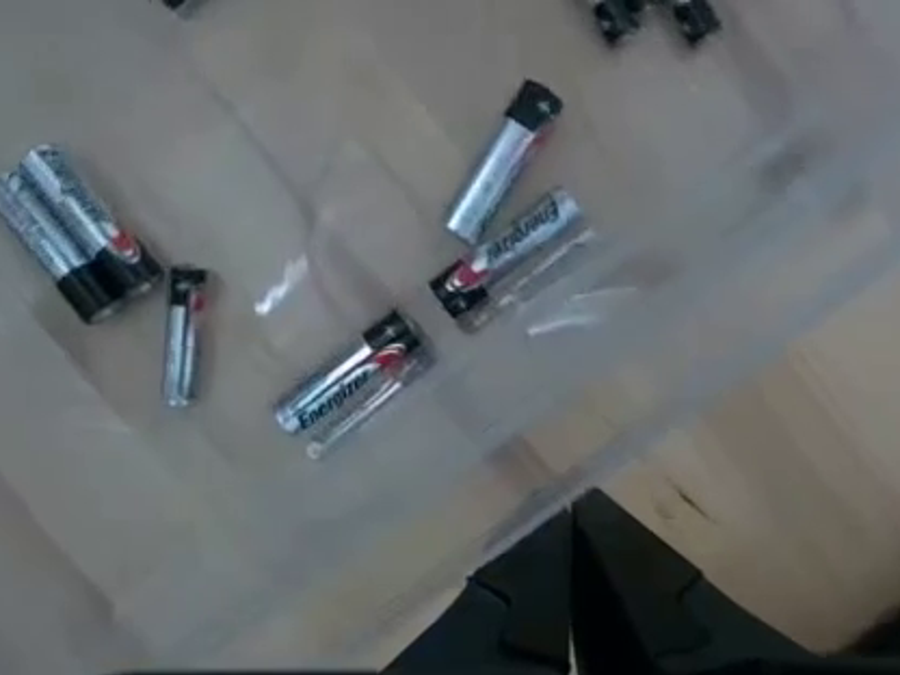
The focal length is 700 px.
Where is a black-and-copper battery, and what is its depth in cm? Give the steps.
Location: (366, 364)
Edges: (286, 429), (413, 324)
Apparent size = √((413 - 286)² + (429 - 324)²) = 165 px
Physical size ≈ 5.2 cm
Depth = focal length · physical size / apparent size = 700 · 5.2 / 165 = 22.1 cm
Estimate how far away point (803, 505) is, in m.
0.226
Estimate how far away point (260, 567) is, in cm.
22.9
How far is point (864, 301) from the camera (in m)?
0.219
